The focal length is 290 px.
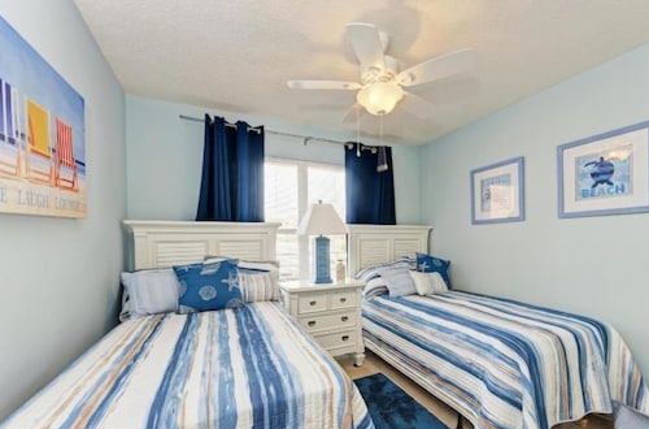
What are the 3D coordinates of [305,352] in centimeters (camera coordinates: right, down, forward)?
(-7, 60, 122)

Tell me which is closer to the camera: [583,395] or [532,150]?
[583,395]

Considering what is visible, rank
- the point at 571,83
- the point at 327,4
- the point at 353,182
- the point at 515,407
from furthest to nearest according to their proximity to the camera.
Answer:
the point at 353,182 > the point at 571,83 > the point at 327,4 > the point at 515,407

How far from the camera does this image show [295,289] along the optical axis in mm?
2382

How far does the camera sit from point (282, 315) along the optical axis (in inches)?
72.8

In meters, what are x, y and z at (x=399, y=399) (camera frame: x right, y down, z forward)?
(0.54, 1.30, 1.90)

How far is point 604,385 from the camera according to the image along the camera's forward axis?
1.42 m

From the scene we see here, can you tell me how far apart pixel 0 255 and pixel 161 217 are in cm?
168

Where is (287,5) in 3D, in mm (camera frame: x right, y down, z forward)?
(-165, -1027, 1536)

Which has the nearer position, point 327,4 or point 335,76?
point 327,4

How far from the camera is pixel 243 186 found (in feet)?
9.06

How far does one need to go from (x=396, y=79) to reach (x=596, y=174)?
1.57 metres

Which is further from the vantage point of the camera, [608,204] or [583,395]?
[608,204]

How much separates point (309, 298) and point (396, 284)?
2.76 ft

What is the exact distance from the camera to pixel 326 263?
271 centimetres

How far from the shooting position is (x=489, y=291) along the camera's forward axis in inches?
101

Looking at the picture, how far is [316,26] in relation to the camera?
1.65 metres

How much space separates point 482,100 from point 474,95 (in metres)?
0.14

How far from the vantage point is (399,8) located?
58.2 inches

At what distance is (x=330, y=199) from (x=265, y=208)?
0.70 m

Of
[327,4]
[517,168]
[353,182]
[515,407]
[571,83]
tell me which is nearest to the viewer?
[515,407]

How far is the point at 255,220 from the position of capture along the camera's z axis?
2.78m

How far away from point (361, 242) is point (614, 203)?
6.87 ft
